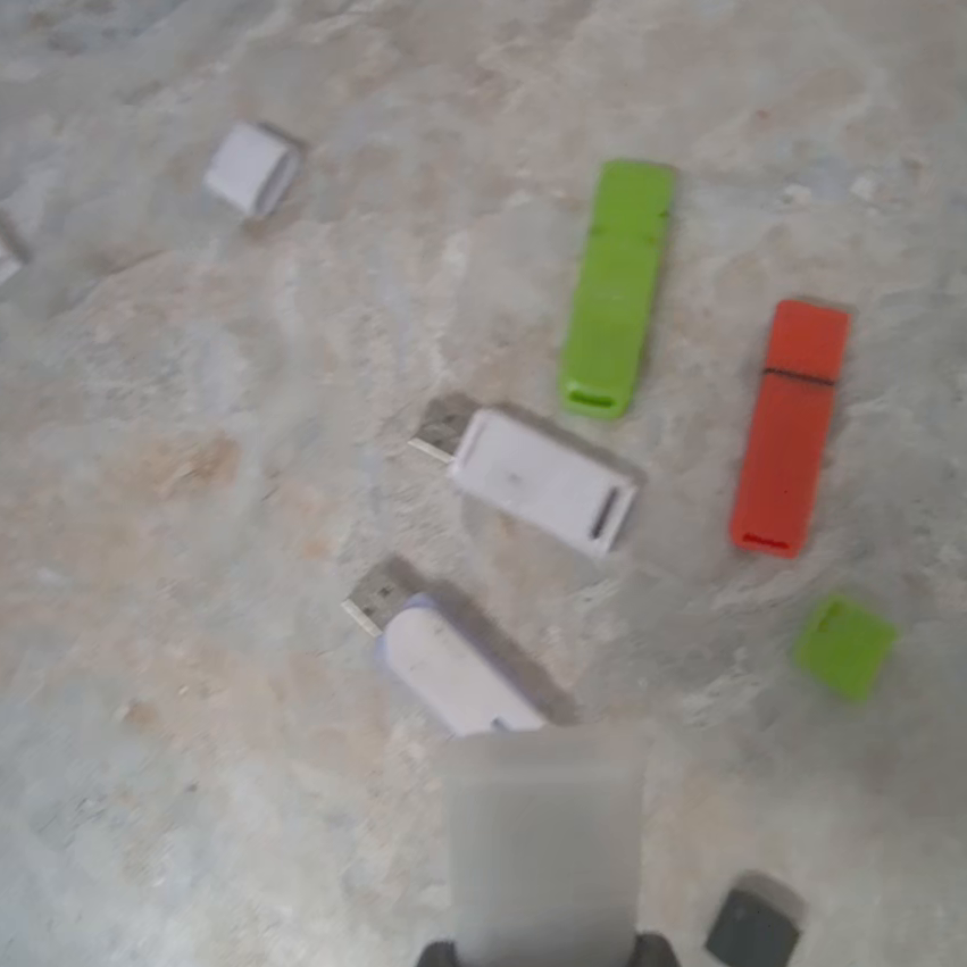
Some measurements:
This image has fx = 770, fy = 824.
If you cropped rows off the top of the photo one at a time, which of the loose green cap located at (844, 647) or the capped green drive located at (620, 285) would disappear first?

the capped green drive

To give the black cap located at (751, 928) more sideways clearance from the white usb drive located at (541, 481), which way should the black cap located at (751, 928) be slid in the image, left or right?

right

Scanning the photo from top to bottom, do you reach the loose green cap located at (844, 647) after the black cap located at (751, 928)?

no

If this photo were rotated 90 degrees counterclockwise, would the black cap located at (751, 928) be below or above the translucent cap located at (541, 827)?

above

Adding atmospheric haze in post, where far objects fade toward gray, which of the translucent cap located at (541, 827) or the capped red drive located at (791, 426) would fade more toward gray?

the capped red drive

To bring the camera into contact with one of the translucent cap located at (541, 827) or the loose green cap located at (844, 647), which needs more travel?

the loose green cap

